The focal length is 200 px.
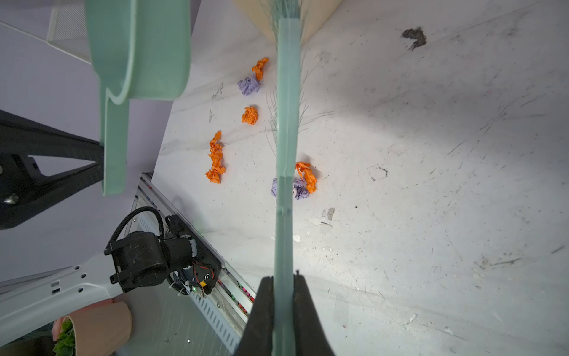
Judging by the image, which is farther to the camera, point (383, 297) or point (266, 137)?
point (266, 137)

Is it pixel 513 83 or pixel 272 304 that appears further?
pixel 513 83

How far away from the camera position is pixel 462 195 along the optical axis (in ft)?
0.729

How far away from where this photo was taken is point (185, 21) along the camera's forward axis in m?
0.095

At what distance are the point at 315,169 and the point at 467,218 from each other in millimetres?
187

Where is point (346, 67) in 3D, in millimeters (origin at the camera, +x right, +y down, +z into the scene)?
(99, -148, 302)

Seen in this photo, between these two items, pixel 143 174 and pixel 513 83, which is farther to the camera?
pixel 143 174

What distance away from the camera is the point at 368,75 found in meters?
0.285

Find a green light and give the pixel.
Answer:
(252, 299)

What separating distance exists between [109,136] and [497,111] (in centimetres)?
35.8

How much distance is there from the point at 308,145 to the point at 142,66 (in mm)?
259

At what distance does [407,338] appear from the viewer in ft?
0.783

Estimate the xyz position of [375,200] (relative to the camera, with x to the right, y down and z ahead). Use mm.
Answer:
(127, 36, 268)

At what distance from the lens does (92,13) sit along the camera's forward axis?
159 mm

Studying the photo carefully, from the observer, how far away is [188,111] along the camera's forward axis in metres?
0.512

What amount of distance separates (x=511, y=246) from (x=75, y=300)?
0.552m

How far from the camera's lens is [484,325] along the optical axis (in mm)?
206

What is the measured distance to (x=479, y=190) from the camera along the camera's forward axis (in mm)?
215
